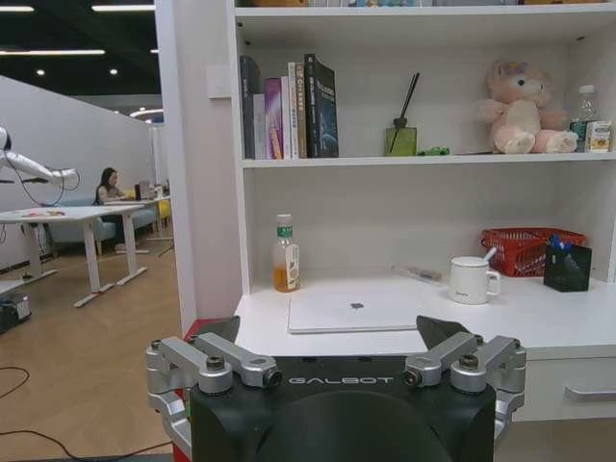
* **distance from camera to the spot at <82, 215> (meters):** 3.347
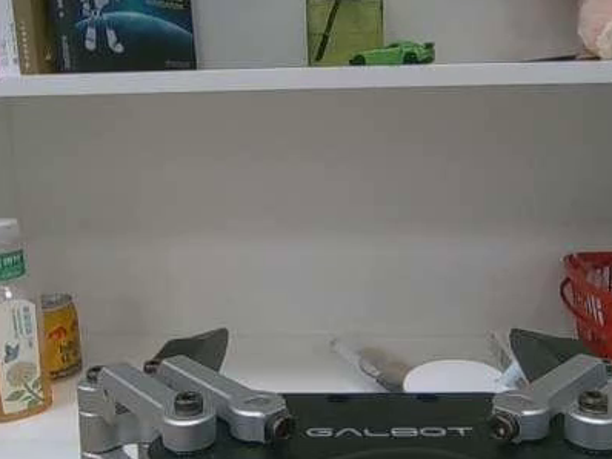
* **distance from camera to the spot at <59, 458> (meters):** 0.561
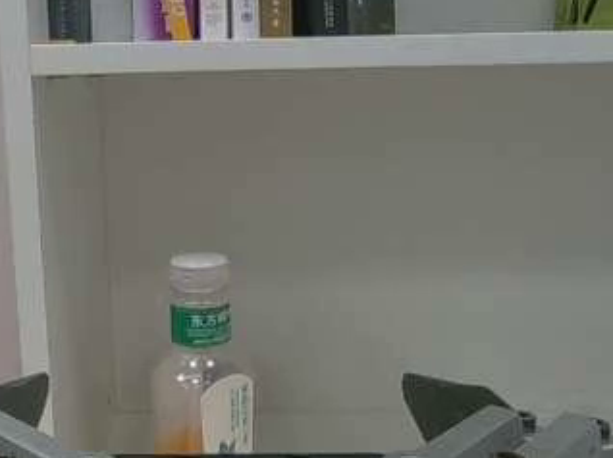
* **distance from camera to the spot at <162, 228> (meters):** 0.701
